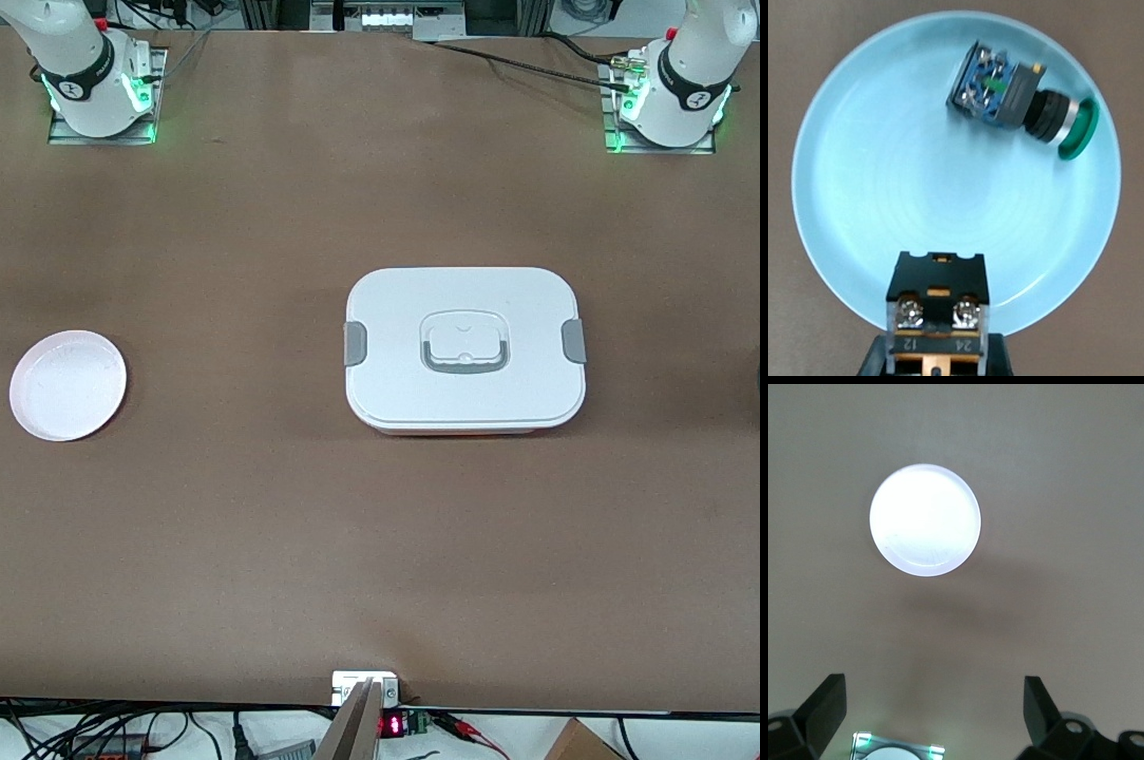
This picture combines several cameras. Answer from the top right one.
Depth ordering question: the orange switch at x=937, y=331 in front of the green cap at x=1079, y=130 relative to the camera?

Yes.

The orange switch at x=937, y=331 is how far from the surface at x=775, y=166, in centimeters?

16.1 cm.

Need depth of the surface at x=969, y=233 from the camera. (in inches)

10.6 in.

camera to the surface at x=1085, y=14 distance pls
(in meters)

0.266 m.

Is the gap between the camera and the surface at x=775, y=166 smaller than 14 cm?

No.

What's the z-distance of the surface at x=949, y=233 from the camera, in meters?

0.266 m.

